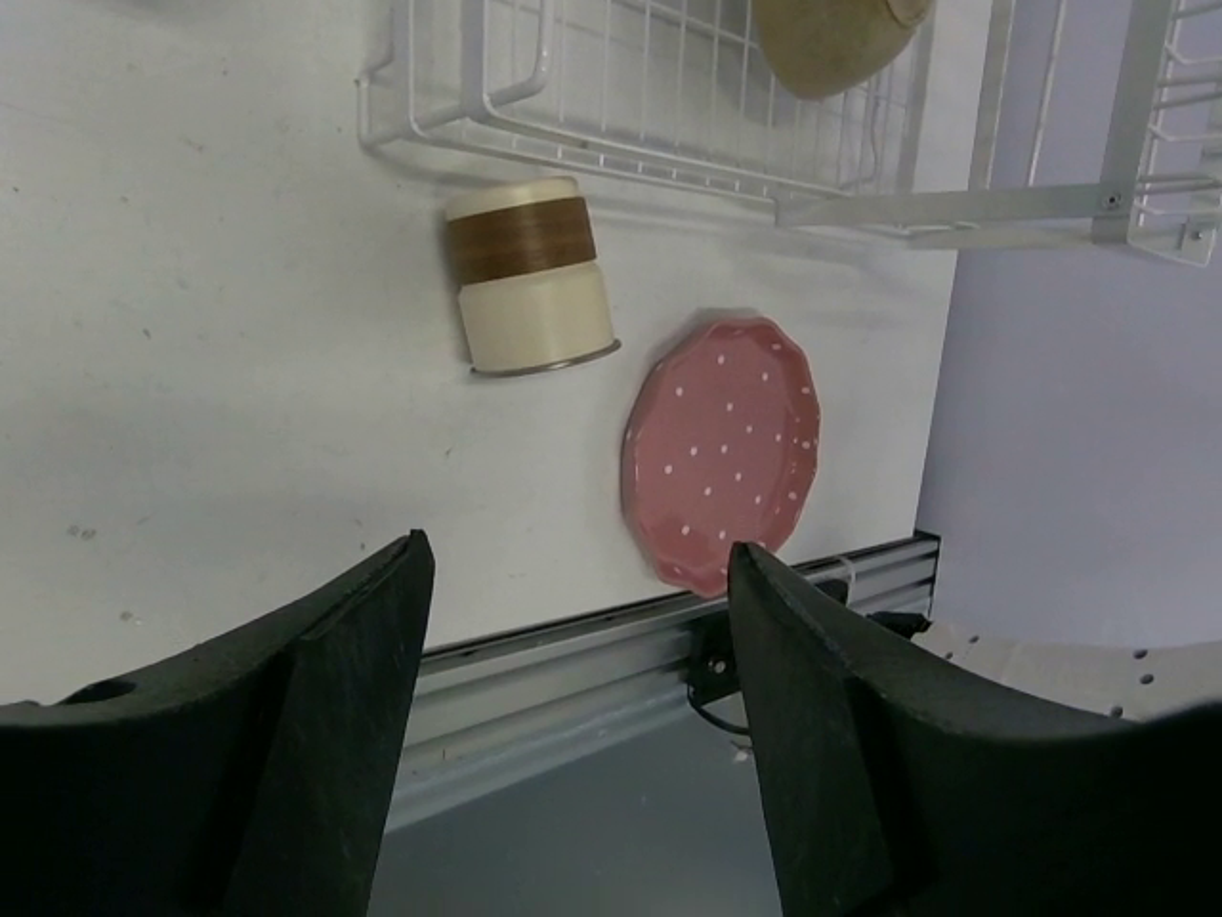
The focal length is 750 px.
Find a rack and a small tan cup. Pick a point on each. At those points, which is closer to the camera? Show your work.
Rack: pixel (642, 90), depth ≈ 43.3 cm
Small tan cup: pixel (531, 297), depth ≈ 33.7 cm
Comparison: 33.7 < 43.3
Closer to the camera: small tan cup
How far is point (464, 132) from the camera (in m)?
0.37
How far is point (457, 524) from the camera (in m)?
0.41
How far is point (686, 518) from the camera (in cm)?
51.9
